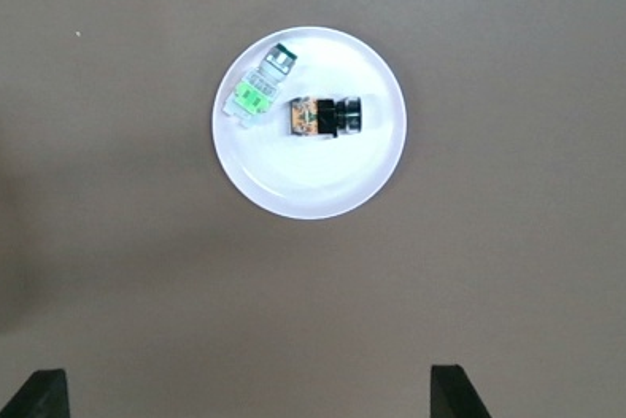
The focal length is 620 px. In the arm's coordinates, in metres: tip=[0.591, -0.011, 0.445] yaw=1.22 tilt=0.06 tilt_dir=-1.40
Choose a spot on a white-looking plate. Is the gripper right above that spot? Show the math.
White-looking plate: at (302, 177)
Spot straight below the gripper: (296, 151)
Offset right in the image ~ 0.006 m
Offset up in the image ~ -0.025 m
Image right, in the arm's axes = (cos(yaw), sin(yaw)) = (cos(1.22), sin(1.22)) = (0.344, 0.939)
Image up, in the arm's axes = (-sin(yaw), cos(yaw)) = (-0.939, 0.344)
Move = offset right * image right + offset up * image up = 0.006 * (0.344, 0.939) + (-0.025) * (-0.939, 0.344) = (0.026, -0.003) m
Target = tip + move = (0.591, -0.011) + (0.026, -0.003) = (0.617, -0.014) m
Length of the move = sqrt(0.026**2 + (-0.003)**2) = 0.026 m
Lined up (within 0.02 m)? 0.026 >= 0.02, so no
